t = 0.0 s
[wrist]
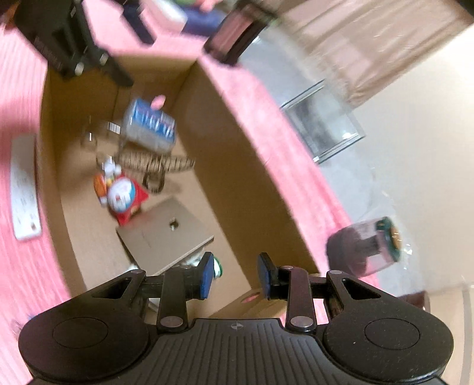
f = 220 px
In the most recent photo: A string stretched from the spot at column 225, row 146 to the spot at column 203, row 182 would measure three inches.
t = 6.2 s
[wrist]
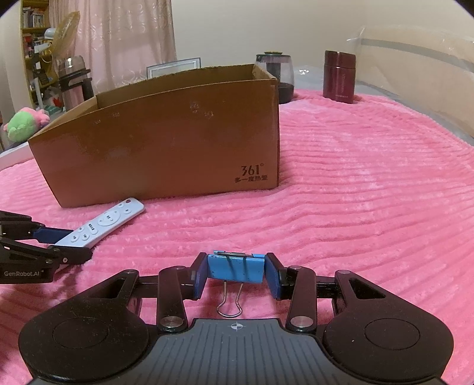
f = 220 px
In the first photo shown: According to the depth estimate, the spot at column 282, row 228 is nine inches from the camera.
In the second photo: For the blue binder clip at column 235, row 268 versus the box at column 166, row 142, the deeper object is the box.
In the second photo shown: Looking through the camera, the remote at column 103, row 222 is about nine inches away.
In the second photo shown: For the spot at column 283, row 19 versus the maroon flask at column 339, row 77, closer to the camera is the maroon flask at column 339, row 77.
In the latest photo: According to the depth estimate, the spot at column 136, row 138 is eight inches from the camera.
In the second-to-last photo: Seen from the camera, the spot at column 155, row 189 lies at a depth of eleven inches.
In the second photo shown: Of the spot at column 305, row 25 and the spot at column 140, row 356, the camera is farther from the spot at column 305, row 25.
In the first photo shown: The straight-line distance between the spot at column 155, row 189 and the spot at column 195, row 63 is seven inches.
